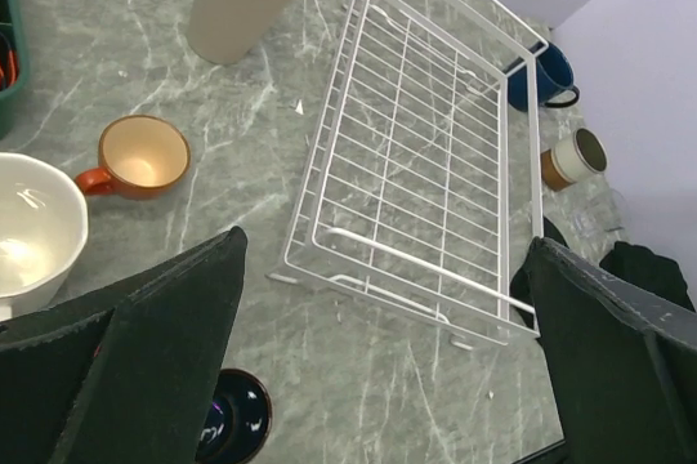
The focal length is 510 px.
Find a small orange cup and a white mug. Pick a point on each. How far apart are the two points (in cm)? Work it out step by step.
Small orange cup: pixel (143, 152), depth ≈ 39.0 cm
White mug: pixel (40, 204), depth ≈ 29.7 cm
Difference in the image plane ≈ 3.9 cm
Depth difference = 39.0 - 29.7 = 9.3 cm
Total distance = √(difference in the image plane² + depth difference²) = √(3.9² + 9.3²) = 10.1 cm
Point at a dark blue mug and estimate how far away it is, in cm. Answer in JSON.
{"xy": [555, 77], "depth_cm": 82.7}
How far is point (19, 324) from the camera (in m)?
0.08
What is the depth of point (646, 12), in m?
0.90
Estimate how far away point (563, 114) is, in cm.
92.0
